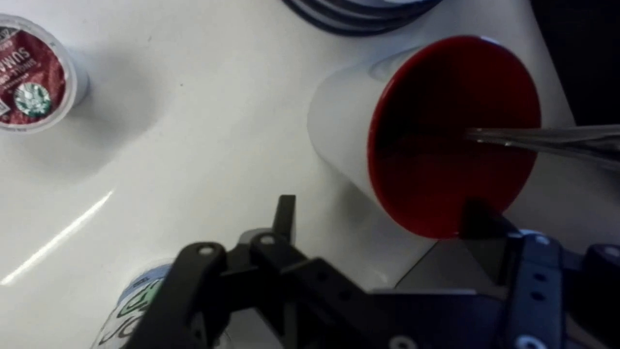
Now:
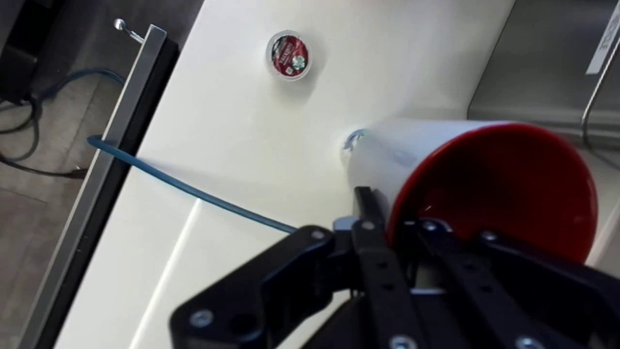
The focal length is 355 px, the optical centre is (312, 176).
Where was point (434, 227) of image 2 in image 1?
on the gripper
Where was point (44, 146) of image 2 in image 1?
out of view
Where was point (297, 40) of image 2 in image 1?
[44, 52]
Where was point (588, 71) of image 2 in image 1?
out of view
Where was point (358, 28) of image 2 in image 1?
[243, 88]
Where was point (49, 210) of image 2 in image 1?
out of view
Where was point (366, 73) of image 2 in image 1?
[232, 170]
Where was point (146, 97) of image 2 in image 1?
out of view
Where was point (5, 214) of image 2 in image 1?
out of view
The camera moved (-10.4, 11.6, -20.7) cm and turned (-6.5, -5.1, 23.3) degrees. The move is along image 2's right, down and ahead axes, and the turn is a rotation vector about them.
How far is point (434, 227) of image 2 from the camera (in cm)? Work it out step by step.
In image 1: it moves with the camera, so can't triangulate
Estimated depth ≈ 12.7 cm
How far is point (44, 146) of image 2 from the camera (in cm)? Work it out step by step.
In image 1: out of view, so can't triangulate
Estimated depth ≈ 112.1 cm
